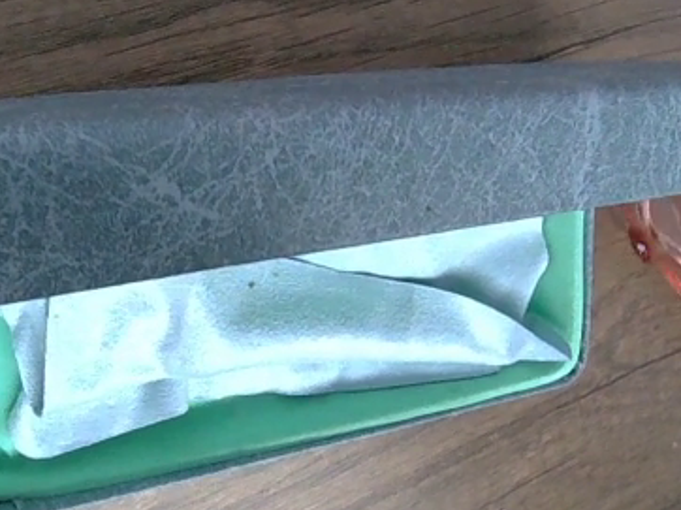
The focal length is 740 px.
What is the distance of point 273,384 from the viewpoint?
176 mm

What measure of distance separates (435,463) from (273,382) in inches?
2.49

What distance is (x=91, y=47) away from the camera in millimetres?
150

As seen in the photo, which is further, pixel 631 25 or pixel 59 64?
pixel 631 25

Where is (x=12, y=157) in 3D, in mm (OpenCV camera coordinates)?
(-31, -9, 69)

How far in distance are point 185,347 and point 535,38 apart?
12.0cm

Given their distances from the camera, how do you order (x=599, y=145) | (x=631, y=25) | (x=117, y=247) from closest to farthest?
(x=117, y=247) < (x=599, y=145) < (x=631, y=25)

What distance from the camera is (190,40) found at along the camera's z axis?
0.520ft

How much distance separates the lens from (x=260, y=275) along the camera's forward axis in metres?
0.162

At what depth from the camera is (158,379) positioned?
15.8 centimetres

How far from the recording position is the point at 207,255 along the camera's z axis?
0.080m

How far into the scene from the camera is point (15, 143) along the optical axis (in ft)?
0.228

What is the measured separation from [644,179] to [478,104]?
1.25 inches

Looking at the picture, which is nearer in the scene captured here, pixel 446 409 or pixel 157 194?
pixel 157 194

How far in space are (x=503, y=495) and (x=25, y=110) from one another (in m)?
0.193

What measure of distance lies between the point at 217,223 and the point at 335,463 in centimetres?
13.1

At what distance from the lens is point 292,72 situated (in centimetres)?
17.0

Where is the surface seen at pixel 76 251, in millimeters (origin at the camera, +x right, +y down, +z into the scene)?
(-27, 0, 73)

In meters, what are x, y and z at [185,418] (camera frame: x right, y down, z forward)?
(-0.036, 0.038, 0.168)

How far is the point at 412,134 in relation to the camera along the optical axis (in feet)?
0.290

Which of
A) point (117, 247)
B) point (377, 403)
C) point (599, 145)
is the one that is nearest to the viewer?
point (117, 247)

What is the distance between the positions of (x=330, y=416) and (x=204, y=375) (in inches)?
1.36

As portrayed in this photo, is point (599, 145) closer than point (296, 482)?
Yes
